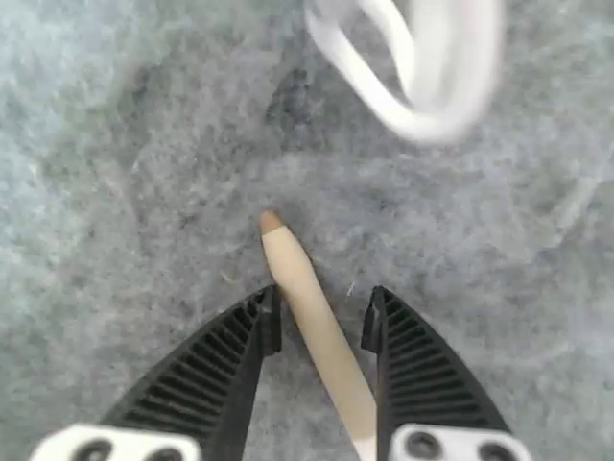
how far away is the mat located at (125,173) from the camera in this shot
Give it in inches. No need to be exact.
5
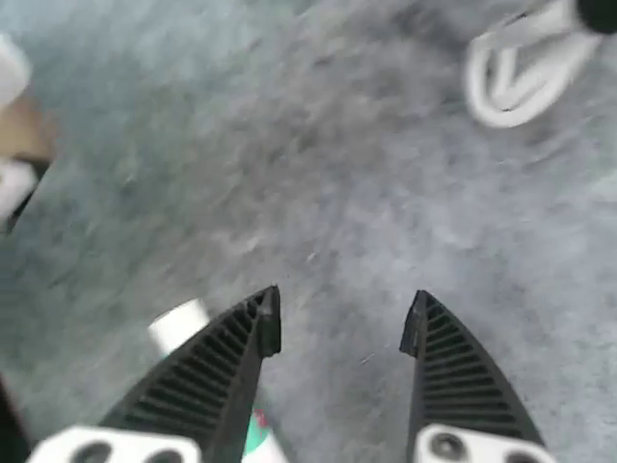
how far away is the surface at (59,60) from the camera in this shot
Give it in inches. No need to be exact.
7
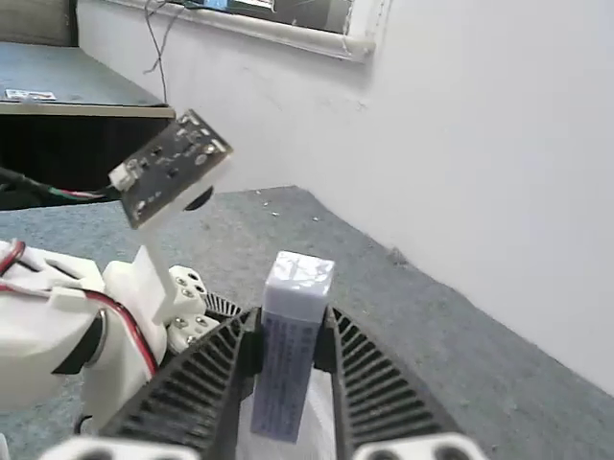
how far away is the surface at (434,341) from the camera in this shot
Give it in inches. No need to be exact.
18
